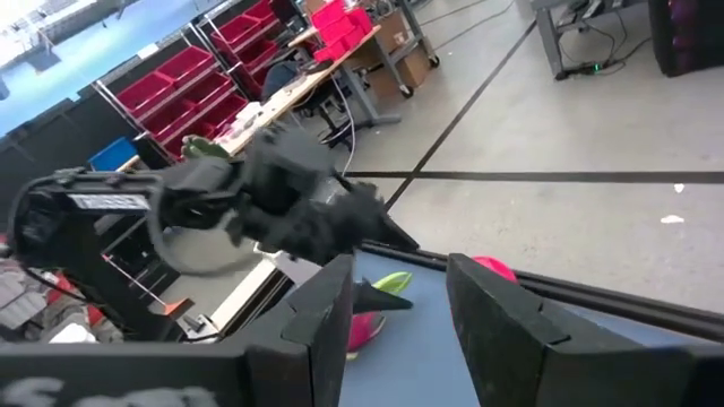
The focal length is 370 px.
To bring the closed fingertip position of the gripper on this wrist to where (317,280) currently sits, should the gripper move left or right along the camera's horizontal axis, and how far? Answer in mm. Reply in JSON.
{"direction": "left", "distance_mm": 21}

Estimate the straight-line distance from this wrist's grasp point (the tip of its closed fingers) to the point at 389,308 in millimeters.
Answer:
301

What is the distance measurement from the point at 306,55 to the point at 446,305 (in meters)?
3.911

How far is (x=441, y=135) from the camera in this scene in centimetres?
272.7

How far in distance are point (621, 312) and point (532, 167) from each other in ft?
5.595

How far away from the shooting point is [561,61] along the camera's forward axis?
7.889ft

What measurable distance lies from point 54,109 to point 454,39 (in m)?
4.302

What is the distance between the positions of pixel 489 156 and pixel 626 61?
100.4 centimetres

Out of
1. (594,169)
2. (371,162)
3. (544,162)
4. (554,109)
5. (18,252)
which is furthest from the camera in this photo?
(371,162)

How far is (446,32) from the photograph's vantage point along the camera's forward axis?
4.649 metres

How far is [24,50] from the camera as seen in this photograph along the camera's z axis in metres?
3.821

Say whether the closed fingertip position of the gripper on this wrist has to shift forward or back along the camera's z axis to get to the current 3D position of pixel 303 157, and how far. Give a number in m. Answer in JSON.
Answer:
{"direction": "forward", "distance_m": 0.234}

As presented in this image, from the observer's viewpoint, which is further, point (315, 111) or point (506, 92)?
point (315, 111)

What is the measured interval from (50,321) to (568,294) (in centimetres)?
287.8

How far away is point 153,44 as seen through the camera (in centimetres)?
423.6

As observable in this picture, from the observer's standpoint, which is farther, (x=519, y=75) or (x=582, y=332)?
(x=519, y=75)

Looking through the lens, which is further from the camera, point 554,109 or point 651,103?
point 554,109

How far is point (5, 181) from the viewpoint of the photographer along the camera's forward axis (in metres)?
3.289

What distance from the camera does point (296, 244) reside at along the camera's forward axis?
15.14 inches

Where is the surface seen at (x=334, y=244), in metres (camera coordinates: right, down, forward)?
(-0.031, 0.040, 0.382)

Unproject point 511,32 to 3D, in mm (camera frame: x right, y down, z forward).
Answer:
(1430, -1677, 3501)

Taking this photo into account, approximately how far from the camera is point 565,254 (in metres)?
1.461

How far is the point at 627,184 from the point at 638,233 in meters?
0.285

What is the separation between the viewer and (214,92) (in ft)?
14.077

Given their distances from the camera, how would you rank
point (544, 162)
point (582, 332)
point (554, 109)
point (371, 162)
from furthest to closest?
1. point (371, 162)
2. point (554, 109)
3. point (544, 162)
4. point (582, 332)

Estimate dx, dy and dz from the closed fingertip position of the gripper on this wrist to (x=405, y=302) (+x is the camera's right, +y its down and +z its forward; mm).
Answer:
(36, 89, 300)

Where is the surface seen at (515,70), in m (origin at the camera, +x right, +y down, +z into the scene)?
(1.196, -1.068, 2.868)
